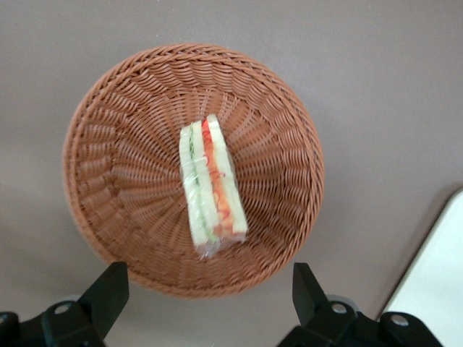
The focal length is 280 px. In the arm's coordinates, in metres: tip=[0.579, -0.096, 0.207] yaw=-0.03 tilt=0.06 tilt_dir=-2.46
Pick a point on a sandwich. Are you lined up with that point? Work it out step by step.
Sandwich: pixel (210, 188)
Spot straight below the gripper: (223, 216)
Gap right in the picture ~ -0.014 m
Gap up in the picture ~ 0.020 m
Picture right, in the arm's axes = (cos(yaw), sin(yaw)) = (cos(-0.03), sin(-0.03)) = (1.000, -0.030)
Picture up, in the arm's axes = (-sin(yaw), cos(yaw)) = (0.030, 1.000)
Move = gap right * picture right + gap up * picture up = -0.014 * (1.000, -0.030) + 0.020 * (0.030, 1.000) = (-0.013, 0.020) m
Target = tip + move = (0.579, -0.096) + (-0.013, 0.020) = (0.566, -0.076) m
Length of the move = sqrt((-0.013)**2 + 0.020**2) = 0.024 m
Lined up (within 0.02 m)? 0.024 >= 0.02, so no
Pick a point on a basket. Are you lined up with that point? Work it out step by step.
Basket: pixel (95, 144)
Spot straight below the gripper: (223, 216)
Gap right in the picture ~ -0.157 m
Gap up in the picture ~ 0.056 m
Picture right, in the arm's axes = (cos(yaw), sin(yaw)) = (cos(-0.03), sin(-0.03)) = (1.000, -0.030)
Picture up, in the arm's axes = (-sin(yaw), cos(yaw)) = (0.030, 1.000)
Move = gap right * picture right + gap up * picture up = -0.157 * (1.000, -0.030) + 0.056 * (0.030, 1.000) = (-0.155, 0.061) m
Target = tip + move = (0.579, -0.096) + (-0.155, 0.061) = (0.424, -0.035) m
Length of the move = sqrt((-0.155)**2 + 0.061**2) = 0.167 m
Lined up (within 0.02 m)? 0.167 >= 0.02, so no
